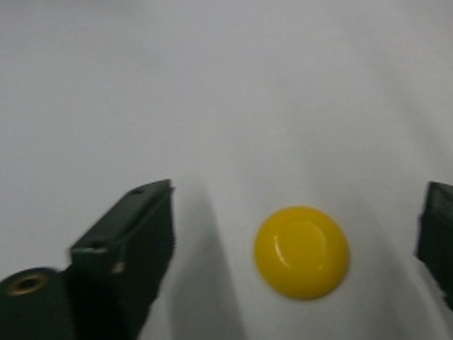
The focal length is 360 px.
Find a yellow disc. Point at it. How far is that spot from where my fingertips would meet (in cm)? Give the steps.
Where the fingertips would meet: pixel (288, 204), depth ~ 11.2 cm
Yellow disc: pixel (301, 247), depth ~ 10.9 cm
Ahead = object depth - fingertip depth = 10.9 - 11.2 = -0.3 cm
Right of the fingertips ~ 0.4 cm
Down from the fingertips ~ 1.3 cm
Straight-line distance = sqrt(ahead**2 + right**2 + down**2) = sqrt((-0.3)**2 + 0.4**2 + 1.3**2) = 1.4 cm
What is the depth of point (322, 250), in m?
0.109
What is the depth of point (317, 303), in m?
0.105
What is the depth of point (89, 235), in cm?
6.7
